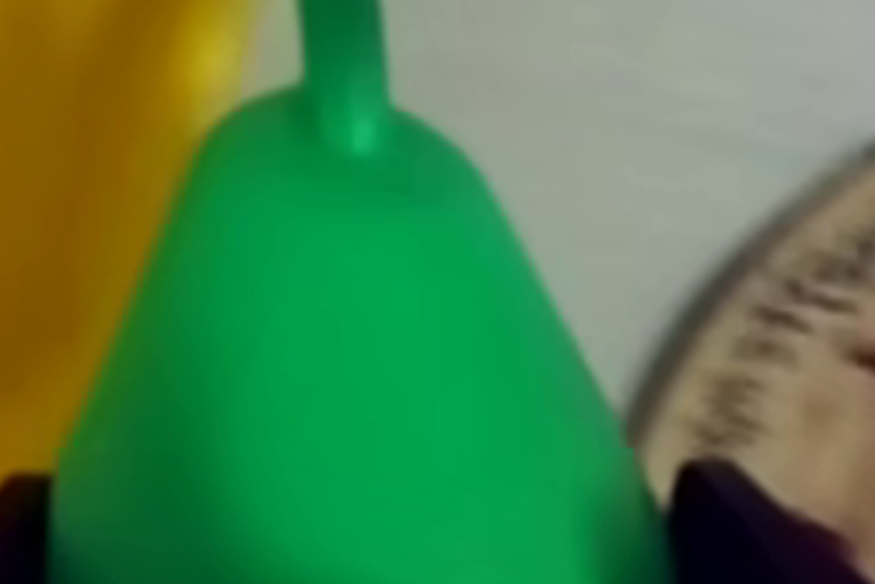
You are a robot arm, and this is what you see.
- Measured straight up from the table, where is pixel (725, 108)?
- It's 0.0 centimeters up.
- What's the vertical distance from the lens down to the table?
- It's 38.7 centimeters up.
